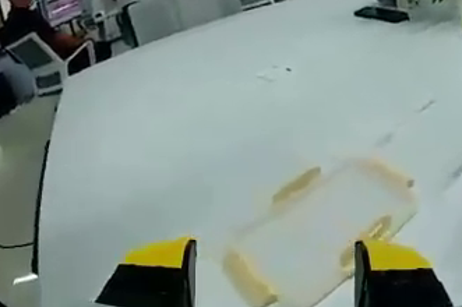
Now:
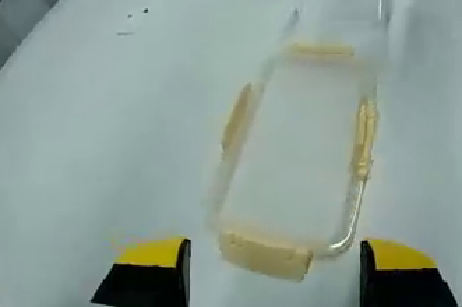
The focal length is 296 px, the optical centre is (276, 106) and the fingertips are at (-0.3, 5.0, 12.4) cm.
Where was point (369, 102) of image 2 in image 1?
[392, 222]
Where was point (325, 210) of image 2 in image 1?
[307, 282]
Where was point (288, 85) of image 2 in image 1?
[346, 185]
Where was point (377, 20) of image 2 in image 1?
[449, 170]
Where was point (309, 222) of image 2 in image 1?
[290, 280]
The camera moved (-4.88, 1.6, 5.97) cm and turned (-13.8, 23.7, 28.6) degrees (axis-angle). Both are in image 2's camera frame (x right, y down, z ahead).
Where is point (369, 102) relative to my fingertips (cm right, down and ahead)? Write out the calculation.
In image 1: (392, 222)
Lens distortion: too large to triangulate
Depth: about 23.7 cm
Right of the camera: about 7.7 cm
Down from the camera: about -0.3 cm
From the fingertips = (right, down, depth) - fingertips = (7.7, -0.3, 23.7) - (-0.3, 5.0, 12.4) = (8.0, -5.3, 11.3) cm
Would closing now pinch that exact spot? no
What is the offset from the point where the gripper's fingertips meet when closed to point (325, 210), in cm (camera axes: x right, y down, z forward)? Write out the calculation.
In image 1: (307, 282)
Lens distortion: too large to triangulate
Depth: about 19.4 cm
Right of the camera: about 3.4 cm
Down from the camera: about 7.2 cm
From the fingertips = (right, down, depth) - fingertips = (3.4, 7.2, 19.4) - (-0.3, 5.0, 12.4) = (3.7, 2.2, 7.0) cm
Would closing now pinch that exact spot? no
